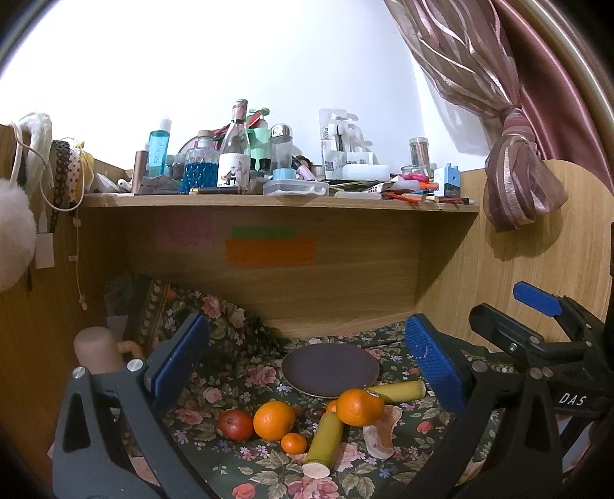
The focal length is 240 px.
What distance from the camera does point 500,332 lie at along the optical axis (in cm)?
8.8

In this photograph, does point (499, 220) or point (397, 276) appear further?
point (397, 276)

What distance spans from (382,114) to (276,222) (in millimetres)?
432

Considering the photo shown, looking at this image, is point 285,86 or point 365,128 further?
point 365,128

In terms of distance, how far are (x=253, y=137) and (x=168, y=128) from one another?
0.584ft

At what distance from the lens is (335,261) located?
0.576 m

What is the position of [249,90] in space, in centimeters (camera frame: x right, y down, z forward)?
(-14.5, -39.6, 48.5)

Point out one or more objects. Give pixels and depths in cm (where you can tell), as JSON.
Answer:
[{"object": "red apple", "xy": [235, 424], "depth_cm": 23.5}, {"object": "small tangerine", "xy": [294, 442], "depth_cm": 22.3}, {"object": "dark plate", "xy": [330, 370], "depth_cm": 42.8}, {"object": "flowered cloth", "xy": [269, 472]}]

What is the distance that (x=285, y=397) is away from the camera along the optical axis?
0.351 meters

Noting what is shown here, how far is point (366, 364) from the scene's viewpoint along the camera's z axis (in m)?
0.434

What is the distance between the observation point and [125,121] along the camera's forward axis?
0.412 meters

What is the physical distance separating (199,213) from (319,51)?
563 millimetres

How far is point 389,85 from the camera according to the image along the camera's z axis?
566 mm

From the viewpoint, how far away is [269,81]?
0.493m

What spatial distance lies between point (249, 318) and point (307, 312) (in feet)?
0.506

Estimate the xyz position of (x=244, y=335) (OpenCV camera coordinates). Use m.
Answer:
(-0.132, 0.187, 0.465)

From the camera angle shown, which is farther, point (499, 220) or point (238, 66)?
point (238, 66)

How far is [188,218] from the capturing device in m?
0.485
